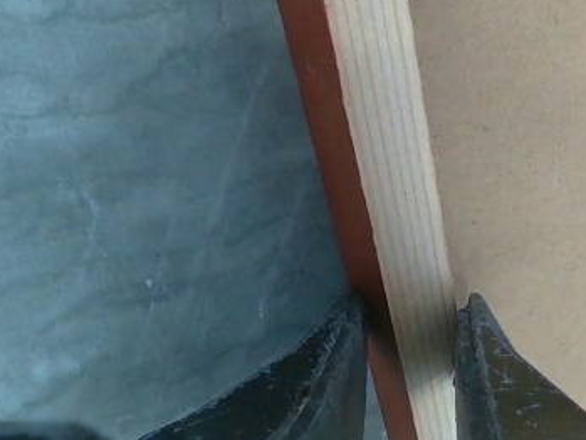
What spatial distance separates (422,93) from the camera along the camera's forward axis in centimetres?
12.1

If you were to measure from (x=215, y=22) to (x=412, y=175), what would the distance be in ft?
0.134

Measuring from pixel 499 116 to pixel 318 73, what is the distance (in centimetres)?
4.1

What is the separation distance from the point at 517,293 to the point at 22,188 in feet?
0.335

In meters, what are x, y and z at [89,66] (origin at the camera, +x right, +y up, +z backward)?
(-0.029, 0.023, -0.114)

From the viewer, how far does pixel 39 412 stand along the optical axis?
0.134m

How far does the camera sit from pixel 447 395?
89mm

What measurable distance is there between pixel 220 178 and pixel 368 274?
0.108ft

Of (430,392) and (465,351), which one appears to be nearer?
(430,392)

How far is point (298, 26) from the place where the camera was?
4.67 inches

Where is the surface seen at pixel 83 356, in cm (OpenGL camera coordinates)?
(-3.5, -2.3, -13.3)

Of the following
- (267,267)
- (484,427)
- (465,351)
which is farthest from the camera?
(267,267)

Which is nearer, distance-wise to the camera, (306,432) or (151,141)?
(306,432)

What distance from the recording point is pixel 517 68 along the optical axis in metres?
0.136

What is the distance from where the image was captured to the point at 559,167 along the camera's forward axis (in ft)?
0.492

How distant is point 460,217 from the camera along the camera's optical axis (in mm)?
144

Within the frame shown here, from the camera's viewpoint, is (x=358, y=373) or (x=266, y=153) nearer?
(x=358, y=373)

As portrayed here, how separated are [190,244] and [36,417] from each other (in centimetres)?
3.9

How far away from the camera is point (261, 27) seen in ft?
0.398

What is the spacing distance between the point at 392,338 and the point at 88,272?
2.01 inches

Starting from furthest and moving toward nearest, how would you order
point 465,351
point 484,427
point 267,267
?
point 267,267, point 465,351, point 484,427

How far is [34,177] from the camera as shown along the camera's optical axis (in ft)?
0.386

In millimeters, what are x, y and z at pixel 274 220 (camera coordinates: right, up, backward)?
(-3, 0, -137)
